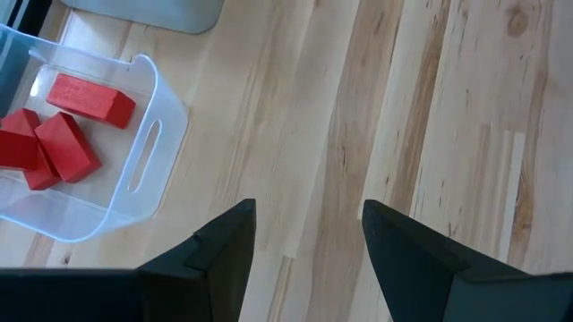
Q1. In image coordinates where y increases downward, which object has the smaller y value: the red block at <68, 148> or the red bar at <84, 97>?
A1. the red bar

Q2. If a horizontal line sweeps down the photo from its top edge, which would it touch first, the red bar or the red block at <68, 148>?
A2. the red bar

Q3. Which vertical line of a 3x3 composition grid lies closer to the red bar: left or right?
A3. left

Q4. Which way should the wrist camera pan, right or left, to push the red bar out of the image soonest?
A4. right

